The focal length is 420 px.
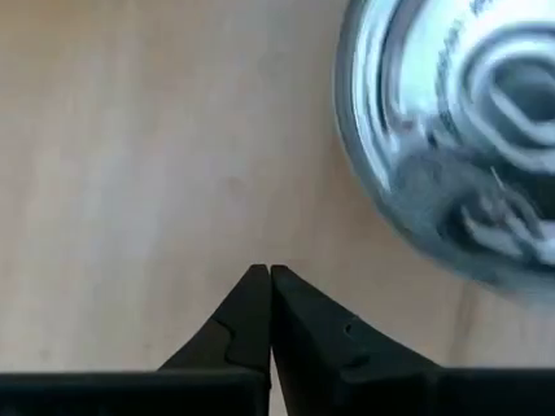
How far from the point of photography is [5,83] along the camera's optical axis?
0.411 feet

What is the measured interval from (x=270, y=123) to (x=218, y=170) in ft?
0.069

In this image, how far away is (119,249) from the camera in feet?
0.412

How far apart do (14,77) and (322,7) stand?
0.325 ft

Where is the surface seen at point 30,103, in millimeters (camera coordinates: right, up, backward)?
(-79, 34, -125)

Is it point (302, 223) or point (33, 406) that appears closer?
point (33, 406)

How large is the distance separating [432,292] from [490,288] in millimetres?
16

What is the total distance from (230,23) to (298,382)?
0.102m

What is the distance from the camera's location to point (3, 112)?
0.125 meters

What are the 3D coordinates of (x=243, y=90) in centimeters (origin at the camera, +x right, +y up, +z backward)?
(-1.1, 3.6, -12.6)

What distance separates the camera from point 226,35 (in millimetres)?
126

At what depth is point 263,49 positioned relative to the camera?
127 millimetres

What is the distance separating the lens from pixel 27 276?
0.125m

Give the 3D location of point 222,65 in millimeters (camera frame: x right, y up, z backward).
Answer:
(-17, 43, -126)

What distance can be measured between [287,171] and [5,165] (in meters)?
0.090

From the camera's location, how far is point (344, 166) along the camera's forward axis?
0.127m

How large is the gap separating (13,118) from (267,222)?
88 mm

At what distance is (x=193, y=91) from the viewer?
126 millimetres

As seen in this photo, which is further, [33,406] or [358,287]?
[358,287]

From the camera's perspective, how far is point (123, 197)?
126mm

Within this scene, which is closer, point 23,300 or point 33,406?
point 33,406
